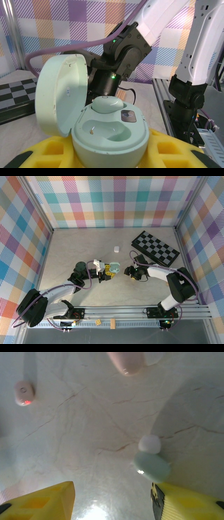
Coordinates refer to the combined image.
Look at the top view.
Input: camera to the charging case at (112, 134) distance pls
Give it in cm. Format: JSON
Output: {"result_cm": 6.5}
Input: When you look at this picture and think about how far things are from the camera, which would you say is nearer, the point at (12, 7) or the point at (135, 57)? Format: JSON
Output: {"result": "point at (135, 57)"}
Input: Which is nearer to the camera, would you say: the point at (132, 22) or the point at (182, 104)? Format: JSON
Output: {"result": "point at (132, 22)"}
